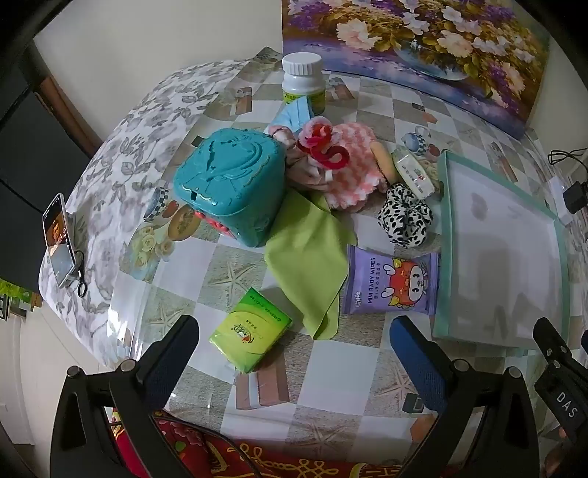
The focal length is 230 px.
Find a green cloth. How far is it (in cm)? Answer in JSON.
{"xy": [307, 243], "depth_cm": 21.8}
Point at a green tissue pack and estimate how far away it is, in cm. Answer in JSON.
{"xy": [254, 325], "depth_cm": 18.2}
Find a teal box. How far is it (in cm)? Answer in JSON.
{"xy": [231, 179], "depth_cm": 15.7}
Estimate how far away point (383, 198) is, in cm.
24.4
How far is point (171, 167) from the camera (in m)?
0.270
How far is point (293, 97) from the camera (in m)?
0.248
